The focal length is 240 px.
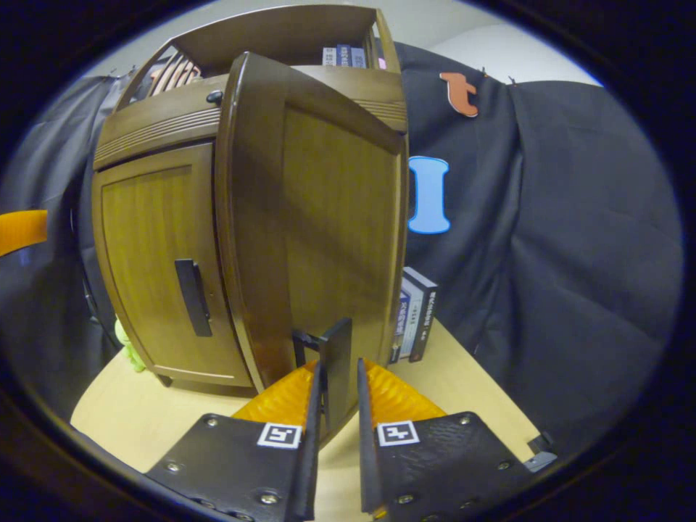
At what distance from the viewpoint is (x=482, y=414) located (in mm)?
366

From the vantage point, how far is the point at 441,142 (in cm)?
72.9

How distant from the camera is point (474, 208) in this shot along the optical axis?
78.6 cm

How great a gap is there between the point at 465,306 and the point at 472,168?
652 millimetres

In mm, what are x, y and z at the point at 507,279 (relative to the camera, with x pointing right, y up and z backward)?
(698, -86, -847)

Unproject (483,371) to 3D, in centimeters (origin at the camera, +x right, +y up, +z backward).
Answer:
(40.6, -36.4, -52.9)

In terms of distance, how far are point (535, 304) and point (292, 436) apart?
3.288ft

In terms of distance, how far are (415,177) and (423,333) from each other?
1.923 ft

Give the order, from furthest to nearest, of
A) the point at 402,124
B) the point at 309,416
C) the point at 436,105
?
1. the point at 436,105
2. the point at 402,124
3. the point at 309,416

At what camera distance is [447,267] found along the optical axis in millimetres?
849

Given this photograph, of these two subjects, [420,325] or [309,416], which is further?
[420,325]

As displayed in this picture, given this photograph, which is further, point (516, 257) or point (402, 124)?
point (516, 257)

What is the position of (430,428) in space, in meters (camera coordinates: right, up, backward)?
(0.030, -0.067, -0.059)

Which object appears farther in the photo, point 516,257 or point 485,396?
point 516,257

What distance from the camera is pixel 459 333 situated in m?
0.955

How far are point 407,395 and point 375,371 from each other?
3.2 centimetres

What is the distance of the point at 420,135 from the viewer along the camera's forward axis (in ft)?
2.369

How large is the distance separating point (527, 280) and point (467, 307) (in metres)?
0.304

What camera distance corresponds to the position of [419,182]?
0.763m

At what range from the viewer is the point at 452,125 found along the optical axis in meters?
0.708

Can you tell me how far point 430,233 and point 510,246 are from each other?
399 mm

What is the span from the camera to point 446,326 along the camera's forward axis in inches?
36.74

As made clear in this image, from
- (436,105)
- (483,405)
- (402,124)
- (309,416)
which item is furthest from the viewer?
(436,105)
